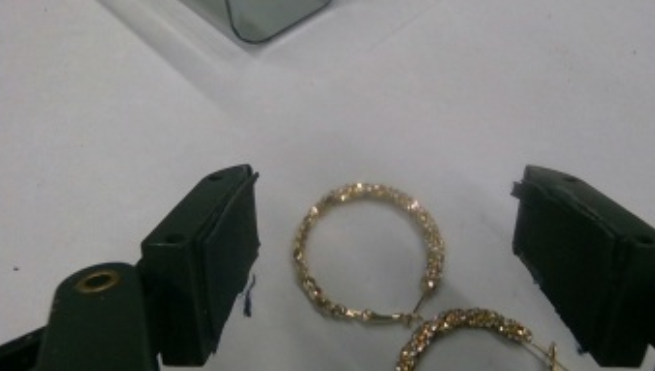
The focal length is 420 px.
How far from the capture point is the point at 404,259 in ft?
0.413

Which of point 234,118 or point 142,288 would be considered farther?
point 234,118

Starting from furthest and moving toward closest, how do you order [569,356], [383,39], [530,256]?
[383,39] > [569,356] > [530,256]

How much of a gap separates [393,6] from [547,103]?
0.081m

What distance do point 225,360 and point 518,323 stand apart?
8.1cm

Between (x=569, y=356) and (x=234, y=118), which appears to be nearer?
(x=569, y=356)

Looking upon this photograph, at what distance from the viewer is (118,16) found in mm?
184

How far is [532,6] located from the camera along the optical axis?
0.632 feet

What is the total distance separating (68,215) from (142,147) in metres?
0.031

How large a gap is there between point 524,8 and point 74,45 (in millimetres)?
198

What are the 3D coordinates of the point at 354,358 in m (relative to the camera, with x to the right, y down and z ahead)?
(0.007, 0.046, 0.112)

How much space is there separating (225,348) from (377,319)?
0.042 meters

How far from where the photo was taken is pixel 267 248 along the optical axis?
12.8 centimetres

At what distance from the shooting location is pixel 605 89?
0.165 metres

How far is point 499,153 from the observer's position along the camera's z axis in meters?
0.147

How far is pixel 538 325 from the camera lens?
116 millimetres

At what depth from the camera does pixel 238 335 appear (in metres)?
0.115

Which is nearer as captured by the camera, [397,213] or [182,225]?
[182,225]

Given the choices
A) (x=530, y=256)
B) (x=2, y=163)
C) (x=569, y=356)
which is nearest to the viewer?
(x=530, y=256)

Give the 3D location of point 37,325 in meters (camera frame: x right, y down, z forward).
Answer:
(-0.077, 0.037, 0.116)

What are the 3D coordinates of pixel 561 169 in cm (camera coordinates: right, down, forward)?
(8.3, -0.6, 14.4)

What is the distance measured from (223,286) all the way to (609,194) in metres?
0.133

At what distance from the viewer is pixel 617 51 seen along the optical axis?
0.177 metres
